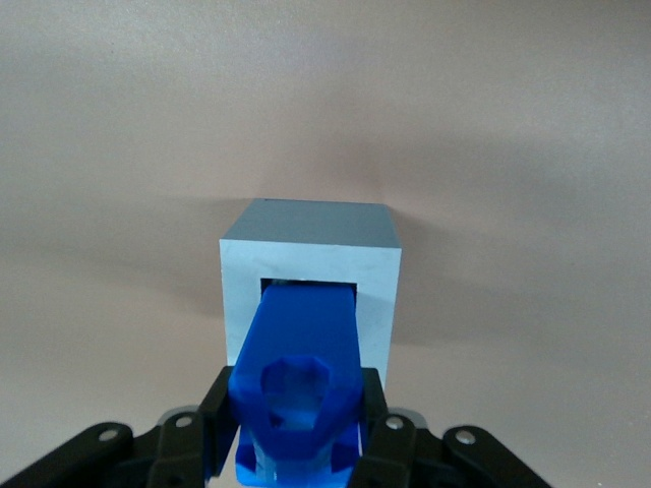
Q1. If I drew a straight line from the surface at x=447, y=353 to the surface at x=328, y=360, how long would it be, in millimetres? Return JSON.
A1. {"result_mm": 191}

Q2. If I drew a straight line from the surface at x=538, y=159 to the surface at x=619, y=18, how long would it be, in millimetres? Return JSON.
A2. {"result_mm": 85}

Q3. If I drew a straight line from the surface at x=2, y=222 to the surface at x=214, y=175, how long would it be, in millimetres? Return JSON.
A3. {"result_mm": 161}

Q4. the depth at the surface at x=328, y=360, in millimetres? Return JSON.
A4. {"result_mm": 142}

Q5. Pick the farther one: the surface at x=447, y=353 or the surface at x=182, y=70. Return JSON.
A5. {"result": "surface at x=447, y=353"}

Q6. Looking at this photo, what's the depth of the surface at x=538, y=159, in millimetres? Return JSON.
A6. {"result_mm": 250}

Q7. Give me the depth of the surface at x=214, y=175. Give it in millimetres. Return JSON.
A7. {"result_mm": 261}

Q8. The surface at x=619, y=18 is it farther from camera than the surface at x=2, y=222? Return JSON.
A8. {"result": false}

